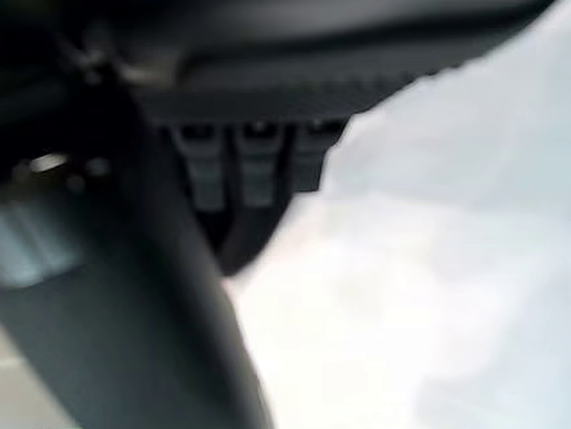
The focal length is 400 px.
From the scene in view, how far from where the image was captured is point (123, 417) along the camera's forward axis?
0.065 meters

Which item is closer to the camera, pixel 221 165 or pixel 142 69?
pixel 142 69

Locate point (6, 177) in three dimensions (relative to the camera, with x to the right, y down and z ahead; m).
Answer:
(-0.035, -0.005, 0.048)

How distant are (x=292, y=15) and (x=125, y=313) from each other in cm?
4.5

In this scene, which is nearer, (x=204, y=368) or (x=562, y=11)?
(x=204, y=368)

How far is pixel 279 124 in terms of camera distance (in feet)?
0.298

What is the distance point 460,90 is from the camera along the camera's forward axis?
0.463 feet

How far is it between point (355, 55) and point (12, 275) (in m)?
0.053

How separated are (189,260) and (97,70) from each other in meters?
0.030

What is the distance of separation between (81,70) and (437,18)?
0.045 meters

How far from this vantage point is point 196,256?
6.5 centimetres

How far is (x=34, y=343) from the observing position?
2.21 inches

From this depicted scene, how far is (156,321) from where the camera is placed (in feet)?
0.194

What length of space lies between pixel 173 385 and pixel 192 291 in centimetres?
1.6

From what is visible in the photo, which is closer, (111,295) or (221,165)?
(111,295)

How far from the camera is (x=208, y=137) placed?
3.59 inches

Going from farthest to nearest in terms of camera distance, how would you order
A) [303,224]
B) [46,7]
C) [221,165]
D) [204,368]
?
[303,224], [221,165], [204,368], [46,7]

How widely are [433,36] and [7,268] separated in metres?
0.062

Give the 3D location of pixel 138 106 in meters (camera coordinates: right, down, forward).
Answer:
(-0.022, -0.016, 0.059)

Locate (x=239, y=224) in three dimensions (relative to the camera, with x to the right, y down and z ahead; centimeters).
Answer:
(-3.1, 0.7, 26.5)

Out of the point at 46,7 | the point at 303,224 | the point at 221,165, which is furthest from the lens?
the point at 303,224

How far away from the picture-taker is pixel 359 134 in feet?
0.601

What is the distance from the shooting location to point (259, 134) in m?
0.093
